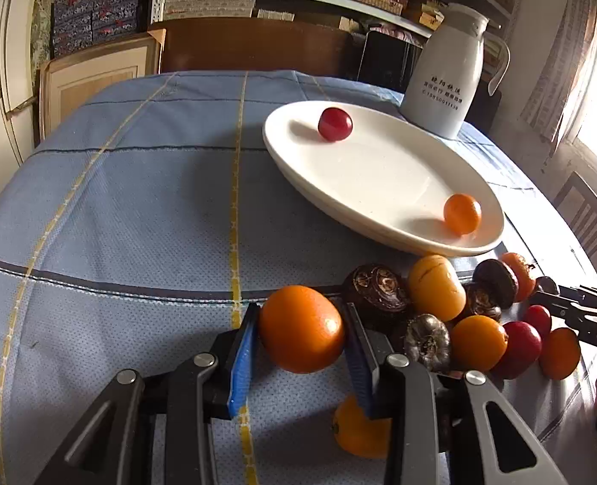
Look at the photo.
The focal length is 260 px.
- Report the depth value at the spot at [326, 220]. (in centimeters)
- Somewhere near 20.0 cm.
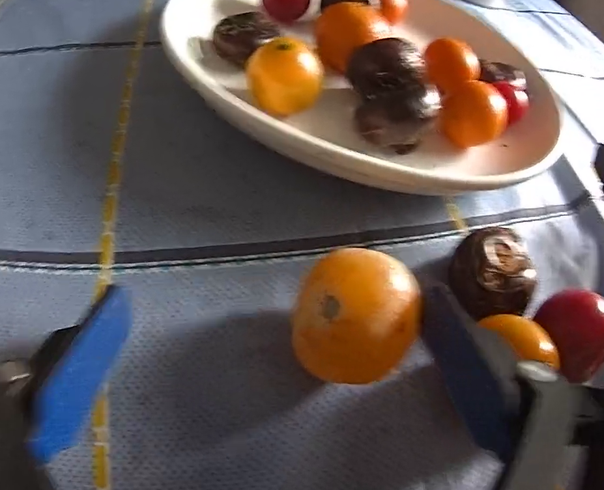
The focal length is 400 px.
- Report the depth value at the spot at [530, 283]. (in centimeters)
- Somewhere near 14.6 cm.
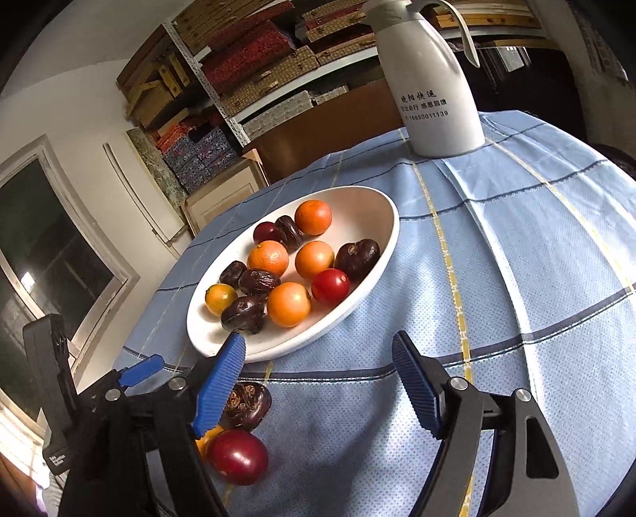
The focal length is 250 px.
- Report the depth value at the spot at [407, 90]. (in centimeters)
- Somewhere near 28.3 cm.
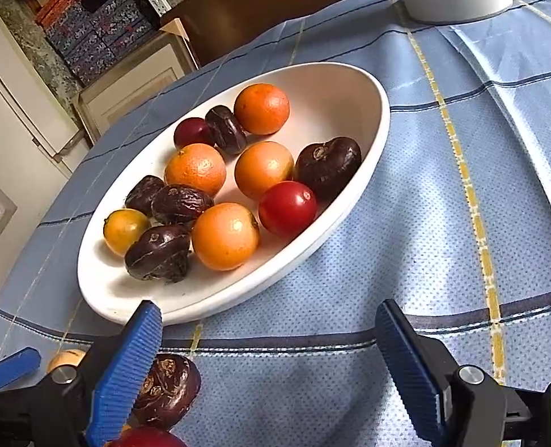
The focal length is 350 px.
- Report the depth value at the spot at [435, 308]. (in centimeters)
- Somewhere near 13.4 cm.
